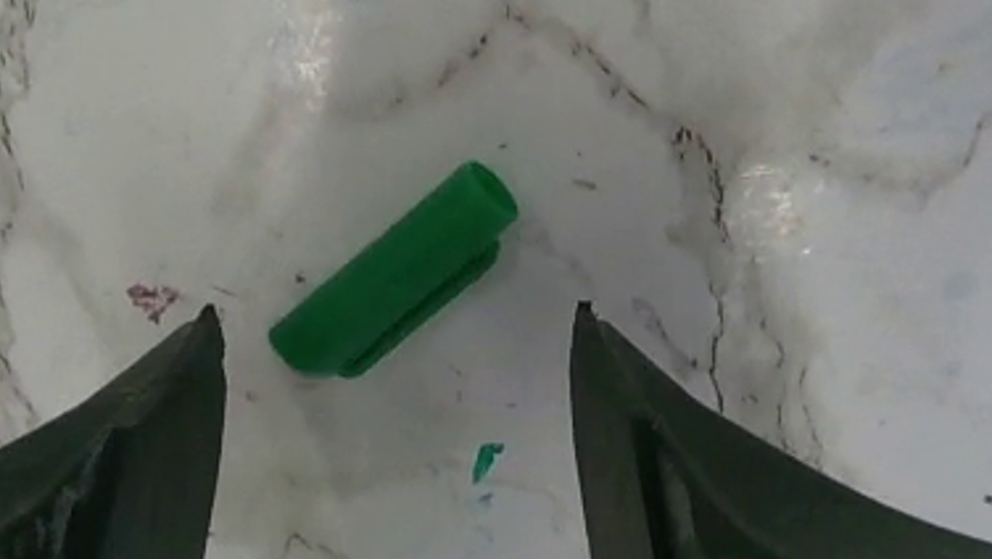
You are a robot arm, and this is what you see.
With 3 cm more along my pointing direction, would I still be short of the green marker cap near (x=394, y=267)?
no
